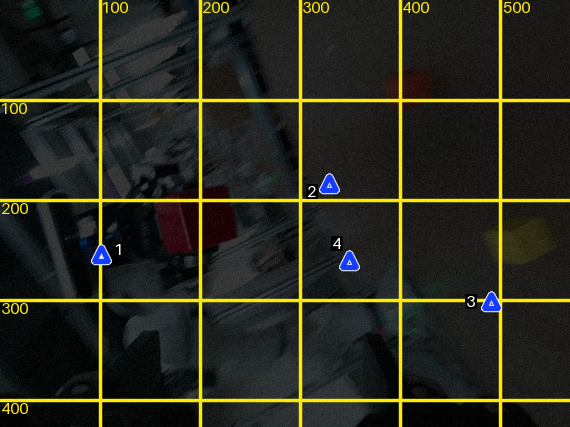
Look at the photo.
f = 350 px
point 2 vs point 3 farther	point 2
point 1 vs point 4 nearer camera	point 1
